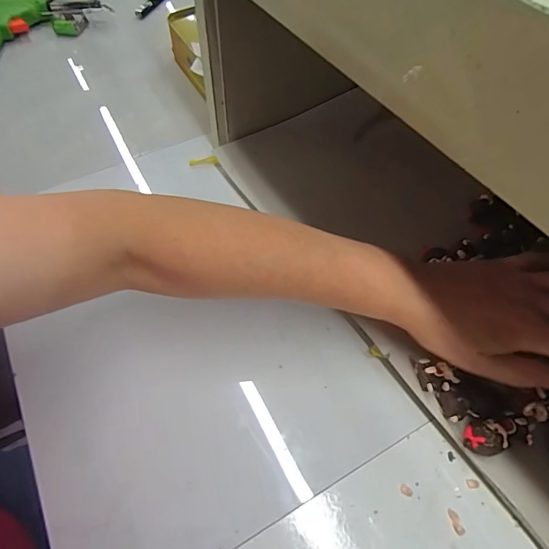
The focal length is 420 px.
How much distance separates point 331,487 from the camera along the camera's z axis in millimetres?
317

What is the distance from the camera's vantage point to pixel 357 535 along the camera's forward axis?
301mm

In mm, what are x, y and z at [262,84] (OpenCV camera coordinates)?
(-13, -201, 431)

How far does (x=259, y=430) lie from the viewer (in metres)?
0.335

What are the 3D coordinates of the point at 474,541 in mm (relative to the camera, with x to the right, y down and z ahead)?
(138, 184, 302)

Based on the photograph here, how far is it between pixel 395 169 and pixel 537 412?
327mm

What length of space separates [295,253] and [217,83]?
0.241 meters

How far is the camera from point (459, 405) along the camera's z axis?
0.317m

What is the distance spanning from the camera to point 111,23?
64.4cm

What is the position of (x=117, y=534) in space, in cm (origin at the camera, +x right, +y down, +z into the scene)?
(-10.9, 18.0, 29.6)

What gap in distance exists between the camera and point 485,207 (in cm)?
42.2

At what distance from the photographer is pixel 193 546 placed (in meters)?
0.297

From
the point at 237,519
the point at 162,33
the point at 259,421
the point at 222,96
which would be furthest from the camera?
the point at 162,33

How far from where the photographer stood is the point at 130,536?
0.296 metres

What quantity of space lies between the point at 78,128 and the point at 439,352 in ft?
1.646

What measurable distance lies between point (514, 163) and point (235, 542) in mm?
292

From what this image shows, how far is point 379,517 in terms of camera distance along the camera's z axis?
0.308 metres

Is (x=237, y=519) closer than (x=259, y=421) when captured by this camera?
Yes

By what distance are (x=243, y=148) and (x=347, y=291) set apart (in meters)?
0.273

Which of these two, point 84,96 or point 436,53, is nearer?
point 436,53

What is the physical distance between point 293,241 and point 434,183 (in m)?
0.344

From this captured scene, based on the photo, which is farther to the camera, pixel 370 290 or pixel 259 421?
pixel 259 421

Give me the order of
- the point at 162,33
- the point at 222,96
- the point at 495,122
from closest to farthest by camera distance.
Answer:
the point at 495,122
the point at 222,96
the point at 162,33
